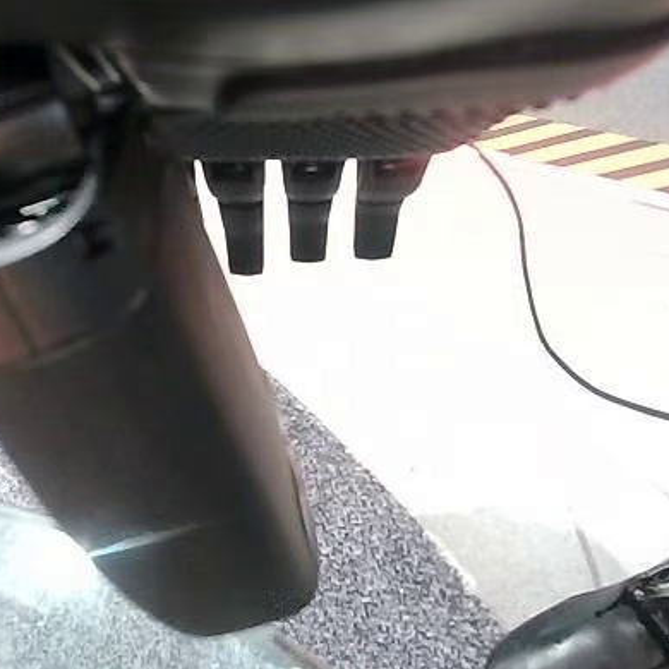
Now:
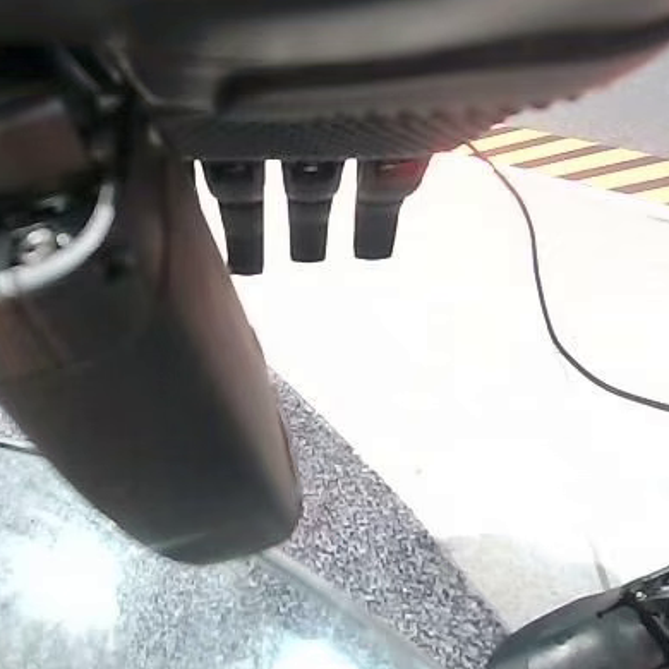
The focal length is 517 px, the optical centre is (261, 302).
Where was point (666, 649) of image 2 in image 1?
[665, 647]
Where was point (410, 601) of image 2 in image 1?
[407, 602]
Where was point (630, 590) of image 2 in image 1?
[628, 589]
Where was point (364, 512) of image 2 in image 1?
[358, 512]
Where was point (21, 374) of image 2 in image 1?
on the gripper
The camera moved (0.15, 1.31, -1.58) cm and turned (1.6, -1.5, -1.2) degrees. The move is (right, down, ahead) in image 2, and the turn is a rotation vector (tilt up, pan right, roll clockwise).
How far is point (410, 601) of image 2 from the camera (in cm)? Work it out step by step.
Same point in image 1: (407, 602)
Lens distortion: small
With the camera's turn undone = (407, 602) rotated by (-1.6, 1.5, 1.2) degrees = (418, 627)
Disparity in y = 627 - 601 = 26 px
Pixels from centre = 627 - 302 = 325 px
Depth = (focal length * move down - pixels from centre * move ahead) / disparity = (517 * 1.31 - 325 * (-1.58)) / 26 = (677.27 - (-513.5)) / 26 = 1190.77 / 26 = 45.8 cm
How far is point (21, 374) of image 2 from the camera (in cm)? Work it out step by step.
Same point in image 1: it moves with the camera, so can't triangulate
Depth ~ 6.4 cm
